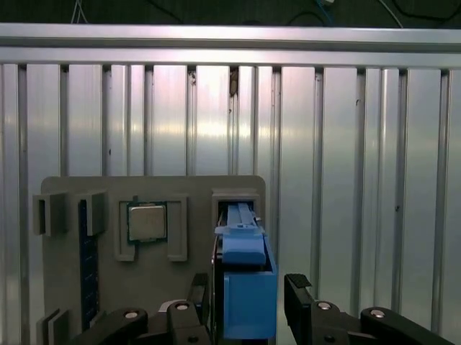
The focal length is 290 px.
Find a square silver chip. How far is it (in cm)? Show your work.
Pixel: (146, 218)
Edges: (128, 222), (165, 222)
Size in pixels = 165 - 128 = 37 px
True size ~ 3.2 cm
Depth = focal length * true size / size in pixels = 290 * 3.2 / 37 = 25.1 cm
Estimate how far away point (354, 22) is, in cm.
108.7
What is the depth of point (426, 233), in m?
0.272
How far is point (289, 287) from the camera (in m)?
0.139
